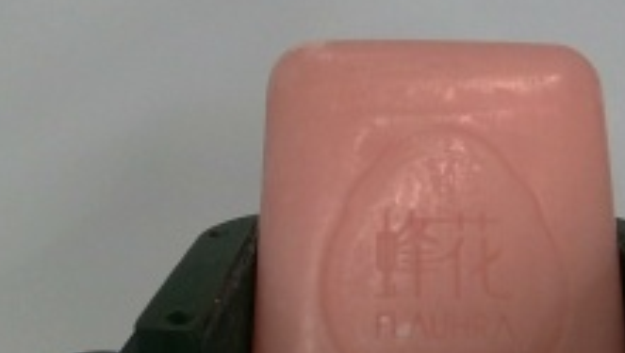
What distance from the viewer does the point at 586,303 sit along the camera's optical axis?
0.254 feet

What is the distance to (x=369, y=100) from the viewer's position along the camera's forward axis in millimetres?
86

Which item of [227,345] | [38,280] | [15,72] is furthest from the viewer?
[15,72]

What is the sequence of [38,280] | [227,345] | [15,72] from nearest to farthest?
[227,345], [38,280], [15,72]

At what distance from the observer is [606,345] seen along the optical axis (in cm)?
7.6

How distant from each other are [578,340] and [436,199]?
0.03 m

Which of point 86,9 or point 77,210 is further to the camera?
point 86,9

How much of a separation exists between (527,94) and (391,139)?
0.067ft

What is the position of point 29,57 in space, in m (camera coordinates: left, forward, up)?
(0.087, 0.201, 0.036)

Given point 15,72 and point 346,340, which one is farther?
point 15,72

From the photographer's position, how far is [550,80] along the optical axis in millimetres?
86

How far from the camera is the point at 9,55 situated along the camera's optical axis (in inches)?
7.92

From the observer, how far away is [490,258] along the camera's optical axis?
7.8 centimetres

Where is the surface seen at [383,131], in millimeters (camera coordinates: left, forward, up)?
(-10, 85, 6)

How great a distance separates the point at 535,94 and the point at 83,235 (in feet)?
0.44

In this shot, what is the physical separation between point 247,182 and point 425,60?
3.98 inches

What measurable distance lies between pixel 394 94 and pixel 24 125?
14.2 centimetres

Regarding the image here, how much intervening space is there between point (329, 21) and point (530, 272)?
0.468 ft

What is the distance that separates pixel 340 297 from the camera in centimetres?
7.9

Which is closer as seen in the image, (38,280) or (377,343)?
(377,343)

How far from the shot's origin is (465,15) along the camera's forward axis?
20.4cm

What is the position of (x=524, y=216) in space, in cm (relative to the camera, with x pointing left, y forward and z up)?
(-2.8, 8.0, -0.5)

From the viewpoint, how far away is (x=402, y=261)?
0.08 m
